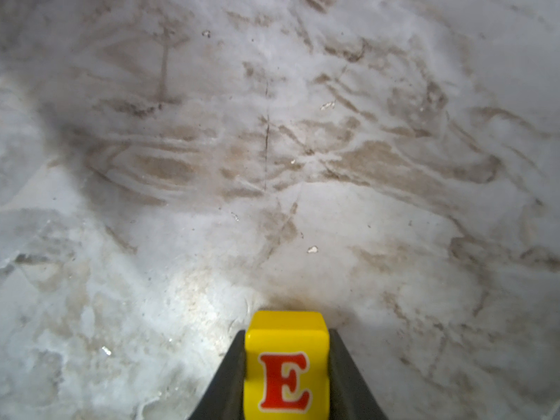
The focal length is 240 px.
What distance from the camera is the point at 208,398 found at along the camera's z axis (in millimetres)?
64

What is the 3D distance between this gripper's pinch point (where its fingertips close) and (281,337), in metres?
0.019

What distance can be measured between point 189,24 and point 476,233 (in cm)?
15.2

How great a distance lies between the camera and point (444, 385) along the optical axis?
0.093 meters

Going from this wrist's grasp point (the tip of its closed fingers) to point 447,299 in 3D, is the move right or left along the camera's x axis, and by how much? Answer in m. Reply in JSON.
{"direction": "right", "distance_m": 0.065}

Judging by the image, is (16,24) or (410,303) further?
(16,24)

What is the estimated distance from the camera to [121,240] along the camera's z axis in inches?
4.23

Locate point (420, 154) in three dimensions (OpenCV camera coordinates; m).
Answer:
(0.060, -0.022, 0.098)

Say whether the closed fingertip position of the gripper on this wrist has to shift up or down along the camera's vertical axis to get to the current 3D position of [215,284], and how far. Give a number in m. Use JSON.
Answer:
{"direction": "up", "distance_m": 0.020}

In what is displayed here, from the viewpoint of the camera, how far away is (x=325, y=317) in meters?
0.098

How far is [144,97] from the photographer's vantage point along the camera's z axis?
0.360ft

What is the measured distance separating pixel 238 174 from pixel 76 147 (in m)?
0.077

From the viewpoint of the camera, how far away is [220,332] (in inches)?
4.00

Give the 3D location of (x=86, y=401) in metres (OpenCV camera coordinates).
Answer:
(-0.084, 0.078, 0.105)

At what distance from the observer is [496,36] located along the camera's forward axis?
97 millimetres

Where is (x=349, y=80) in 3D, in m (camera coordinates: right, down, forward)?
(0.030, -0.053, 0.102)

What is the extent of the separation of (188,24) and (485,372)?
0.617ft

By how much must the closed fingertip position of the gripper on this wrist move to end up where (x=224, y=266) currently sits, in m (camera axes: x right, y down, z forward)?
(-0.028, -0.028, 0.007)

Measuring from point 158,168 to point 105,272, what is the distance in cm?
4.9

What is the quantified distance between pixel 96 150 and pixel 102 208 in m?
0.025

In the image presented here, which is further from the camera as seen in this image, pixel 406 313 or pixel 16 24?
pixel 16 24

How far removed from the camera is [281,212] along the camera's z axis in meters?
0.102

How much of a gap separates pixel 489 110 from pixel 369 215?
0.213 ft

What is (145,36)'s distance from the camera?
11.1 cm

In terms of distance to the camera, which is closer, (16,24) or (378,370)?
(378,370)
